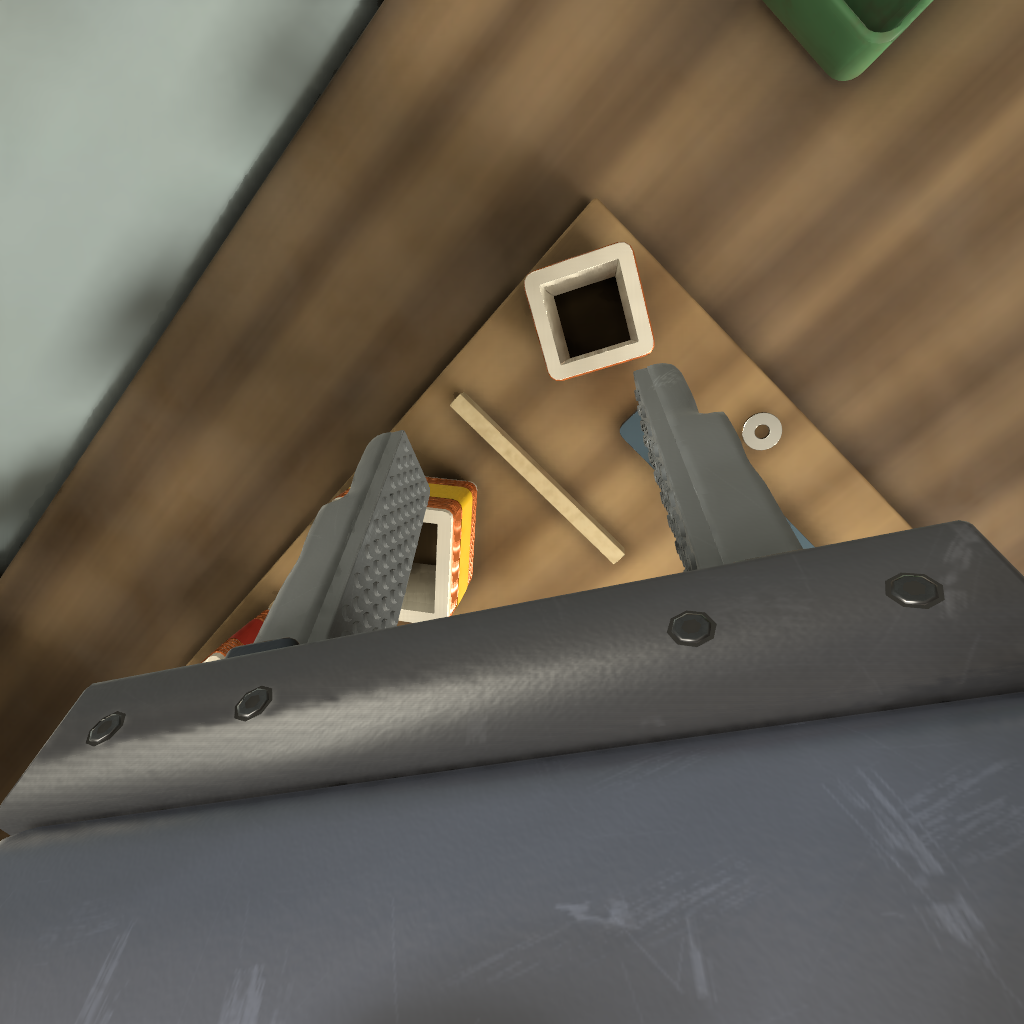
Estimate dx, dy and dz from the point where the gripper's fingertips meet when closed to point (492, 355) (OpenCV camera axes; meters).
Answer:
(-0.013, -0.057, 0.139)

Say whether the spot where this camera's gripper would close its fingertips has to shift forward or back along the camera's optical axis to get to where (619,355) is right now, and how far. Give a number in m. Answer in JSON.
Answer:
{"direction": "forward", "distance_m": 0.068}

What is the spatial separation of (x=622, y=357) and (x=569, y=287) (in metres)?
0.06

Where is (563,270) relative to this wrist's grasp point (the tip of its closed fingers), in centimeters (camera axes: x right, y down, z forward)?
(1.5, -6.7, 6.2)

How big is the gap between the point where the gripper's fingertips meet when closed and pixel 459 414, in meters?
0.15

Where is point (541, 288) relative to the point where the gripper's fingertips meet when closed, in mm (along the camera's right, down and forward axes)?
(8, -64, 71)

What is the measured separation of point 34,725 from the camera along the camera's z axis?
429 millimetres

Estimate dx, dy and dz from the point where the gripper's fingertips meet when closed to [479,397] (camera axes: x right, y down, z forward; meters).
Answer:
(-0.020, -0.037, 0.146)

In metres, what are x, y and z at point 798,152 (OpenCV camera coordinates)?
(0.127, -0.159, 0.265)

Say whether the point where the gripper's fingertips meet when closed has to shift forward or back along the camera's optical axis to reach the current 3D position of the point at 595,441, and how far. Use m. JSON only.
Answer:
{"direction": "forward", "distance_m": 0.144}

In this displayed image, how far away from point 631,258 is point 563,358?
0.159ft

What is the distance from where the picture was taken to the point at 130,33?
0.20 meters

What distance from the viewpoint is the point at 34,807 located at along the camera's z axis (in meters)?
0.07

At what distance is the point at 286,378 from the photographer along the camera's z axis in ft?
1.08

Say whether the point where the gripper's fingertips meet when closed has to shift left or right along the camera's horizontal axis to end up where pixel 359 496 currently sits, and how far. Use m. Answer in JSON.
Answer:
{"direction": "left", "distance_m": 0.036}

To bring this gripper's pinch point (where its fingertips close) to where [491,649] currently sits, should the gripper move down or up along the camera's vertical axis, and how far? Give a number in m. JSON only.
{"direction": "down", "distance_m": 0.035}

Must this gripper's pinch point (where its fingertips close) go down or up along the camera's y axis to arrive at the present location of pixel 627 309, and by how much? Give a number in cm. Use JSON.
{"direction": "up", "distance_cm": 6.1}

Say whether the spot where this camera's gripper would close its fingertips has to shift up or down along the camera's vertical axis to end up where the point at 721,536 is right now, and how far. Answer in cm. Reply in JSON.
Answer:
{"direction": "down", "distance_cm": 2.4}

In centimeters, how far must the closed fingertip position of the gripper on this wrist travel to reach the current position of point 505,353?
15.0

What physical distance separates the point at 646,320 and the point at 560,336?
0.05m
